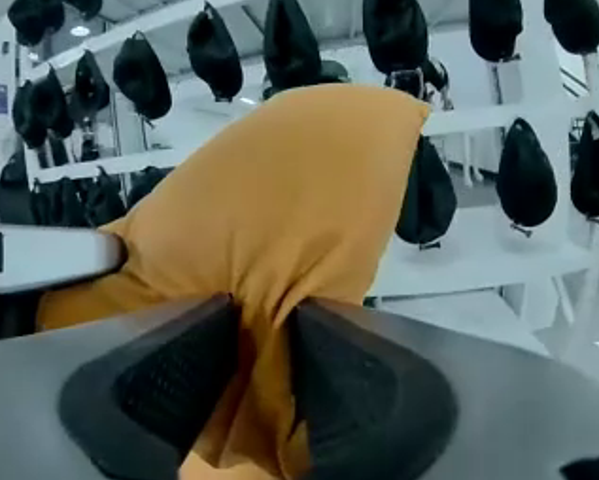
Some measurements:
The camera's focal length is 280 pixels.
1. What's the depth to the point at (480, 6)? I need it in cm. Leave out the unit.
44.0
2. If I'm looking through this camera, how far away is the point at (21, 254)? I need it in cm. Leave out the unit.
8.7
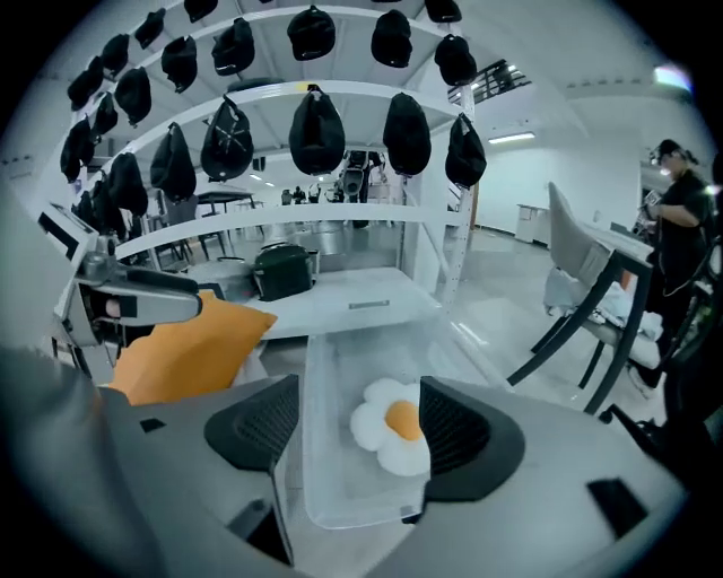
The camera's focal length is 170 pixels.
3. What's the depth to the point at (316, 201)? I need it in cm. Leave out the unit.
468.7
4. If I'm looking through this camera, how far away is the point at (417, 271)? I need it in cm. Leave out the unit.
114.9
